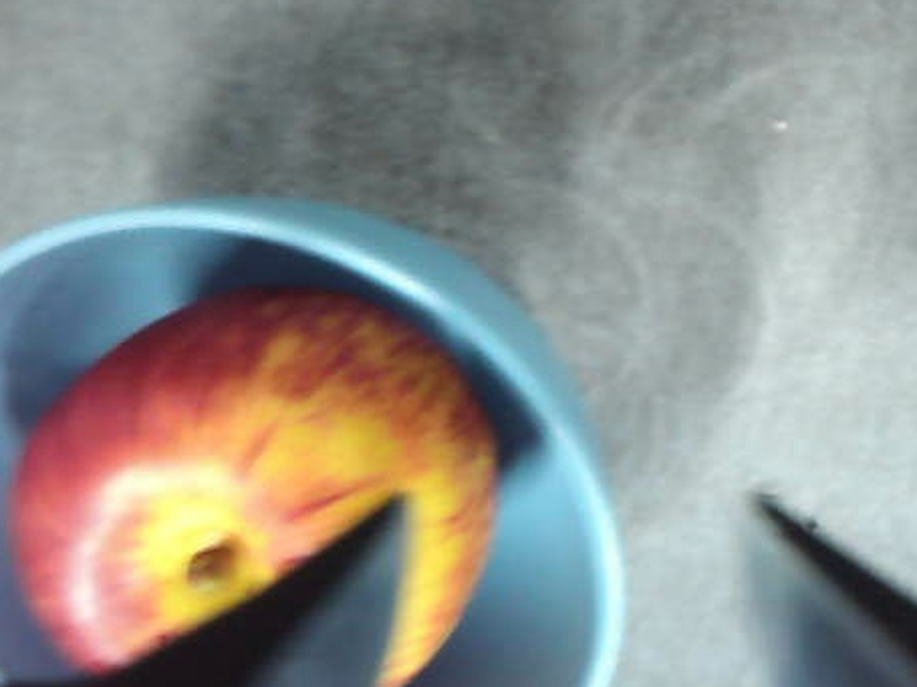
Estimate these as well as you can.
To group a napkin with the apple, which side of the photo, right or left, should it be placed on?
Left.

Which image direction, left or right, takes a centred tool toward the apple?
Left.

